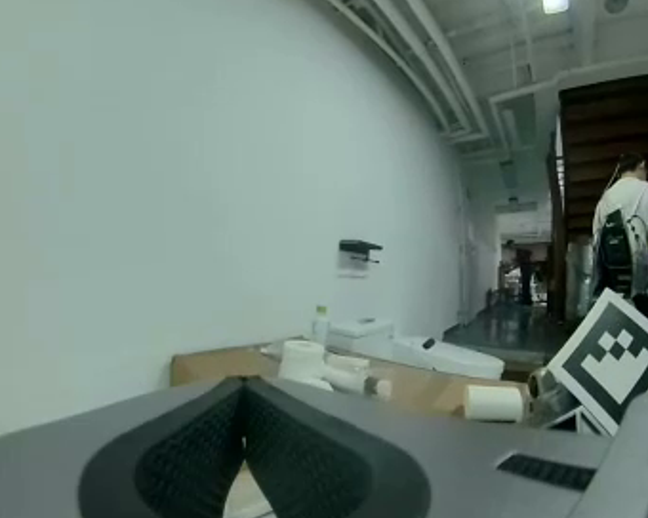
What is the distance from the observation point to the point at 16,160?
39.2cm

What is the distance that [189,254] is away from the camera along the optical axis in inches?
31.07

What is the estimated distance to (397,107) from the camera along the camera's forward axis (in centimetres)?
215.6

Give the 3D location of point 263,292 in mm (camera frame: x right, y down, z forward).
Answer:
(-214, 124, 1037)

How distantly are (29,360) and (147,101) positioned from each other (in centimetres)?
78.5

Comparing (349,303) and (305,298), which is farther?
(349,303)

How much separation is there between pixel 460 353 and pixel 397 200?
1044 millimetres

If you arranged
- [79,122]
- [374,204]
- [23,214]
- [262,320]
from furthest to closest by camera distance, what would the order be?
[374,204] > [262,320] > [79,122] > [23,214]

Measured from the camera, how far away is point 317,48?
1.352 m

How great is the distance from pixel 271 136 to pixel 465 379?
104.4 centimetres

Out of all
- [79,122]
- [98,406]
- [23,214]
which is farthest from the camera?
[98,406]

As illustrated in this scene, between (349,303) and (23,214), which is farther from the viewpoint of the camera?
(349,303)

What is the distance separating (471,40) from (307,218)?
2.312 m

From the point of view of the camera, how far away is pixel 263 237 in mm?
1032

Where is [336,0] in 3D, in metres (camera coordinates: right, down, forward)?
(0.170, -1.468, 1.344)

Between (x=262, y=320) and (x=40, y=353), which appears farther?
(x=262, y=320)

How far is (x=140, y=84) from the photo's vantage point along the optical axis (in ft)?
2.075

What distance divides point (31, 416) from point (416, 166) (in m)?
2.700

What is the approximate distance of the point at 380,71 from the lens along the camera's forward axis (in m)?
1.980

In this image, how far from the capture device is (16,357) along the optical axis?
0.406m

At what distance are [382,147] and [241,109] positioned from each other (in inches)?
45.48

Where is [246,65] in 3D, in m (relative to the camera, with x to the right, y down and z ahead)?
(-0.263, -0.762, 0.962)

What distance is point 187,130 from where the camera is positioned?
2.525 feet
